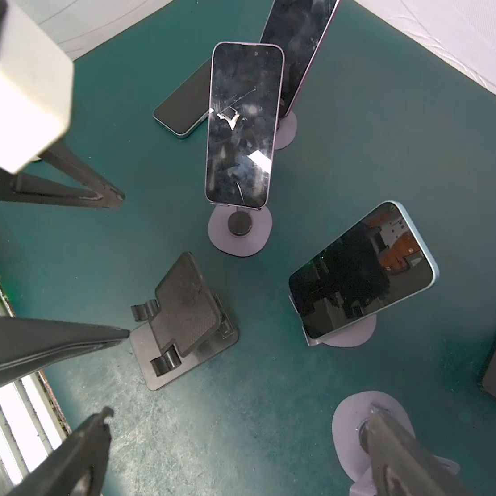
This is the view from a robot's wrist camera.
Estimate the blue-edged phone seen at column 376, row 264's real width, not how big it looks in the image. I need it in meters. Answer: 0.069 meters
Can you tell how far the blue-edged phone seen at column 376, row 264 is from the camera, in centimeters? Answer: 25.0 centimeters
